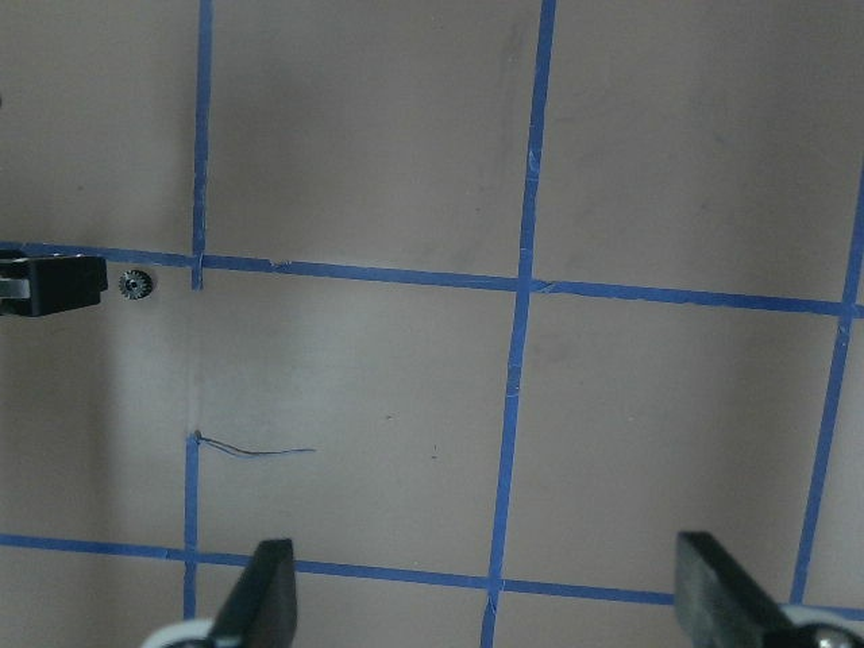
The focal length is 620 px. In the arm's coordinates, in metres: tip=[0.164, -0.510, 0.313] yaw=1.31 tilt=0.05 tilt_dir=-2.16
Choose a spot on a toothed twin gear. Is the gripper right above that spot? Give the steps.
Toothed twin gear: at (137, 284)
Spot straight below the gripper: (472, 367)
Error right in the image ≈ -0.254 m
Error up in the image ≈ 0.069 m
Image right, in the arm's axes = (cos(yaw), sin(yaw)) = (cos(1.31), sin(1.31)) = (0.258, 0.966)
Image up, in the arm's axes = (-sin(yaw), cos(yaw)) = (-0.966, 0.258)
Move = error right × image right + error up × image up = -0.254 × (0.258, 0.966) + 0.069 × (-0.966, 0.258) = (-0.132, -0.228) m
Goal = tip + move = (0.164, -0.510) + (-0.132, -0.228) = (0.032, -0.738) m
Distance to move = √((-0.132)² + (-0.228)²) = 0.263 m
Lined up (within 0.02 m)? 0.263 ≥ 0.02, so no
